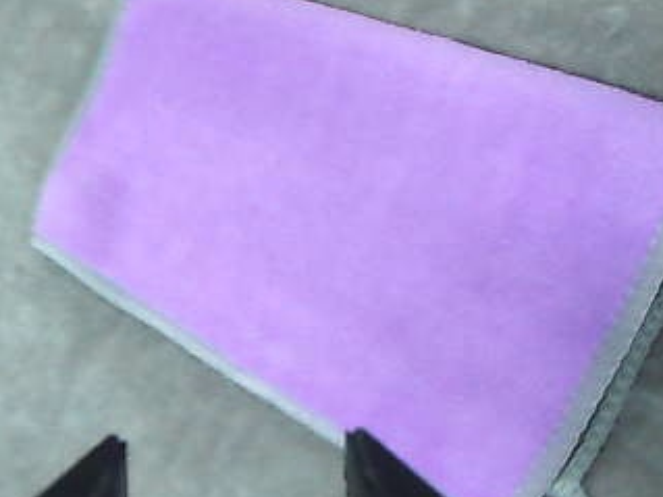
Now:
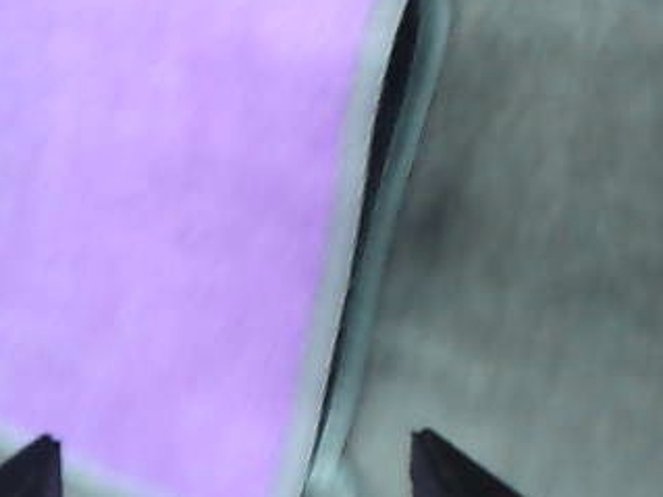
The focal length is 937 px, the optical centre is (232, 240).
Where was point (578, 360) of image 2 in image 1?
out of view
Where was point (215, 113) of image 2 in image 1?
[541, 199]
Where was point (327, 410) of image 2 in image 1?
[579, 444]
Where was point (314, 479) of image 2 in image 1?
[555, 491]
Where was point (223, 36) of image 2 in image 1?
[565, 146]
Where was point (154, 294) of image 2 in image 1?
[447, 323]
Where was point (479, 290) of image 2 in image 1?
out of view
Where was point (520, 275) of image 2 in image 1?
out of view
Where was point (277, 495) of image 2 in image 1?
out of view
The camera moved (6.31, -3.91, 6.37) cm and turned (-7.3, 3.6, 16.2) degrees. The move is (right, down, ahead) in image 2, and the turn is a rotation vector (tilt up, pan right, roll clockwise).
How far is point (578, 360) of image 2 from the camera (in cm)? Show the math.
In image 1: out of view, so can't triangulate
Estimated depth: about 17.3 cm
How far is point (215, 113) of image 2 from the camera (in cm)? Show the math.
In image 1: (541, 199)
Lens distortion: small
Without the rotation = (541, 199) rotated by (7.3, -3.6, -16.2) degrees = (443, 4)
Disparity in x = 443 - 215 = 228 px
Pixels from centre = 443 - 232 = 211 px
Depth = (focal length * move right - pixels from centre * move ahead) / disparity = (937 * 6.31 - 211 * 6.37) / 228 = (5912.47 - 1344.07) / 228 = 4568.4 / 228 = 20.0 cm
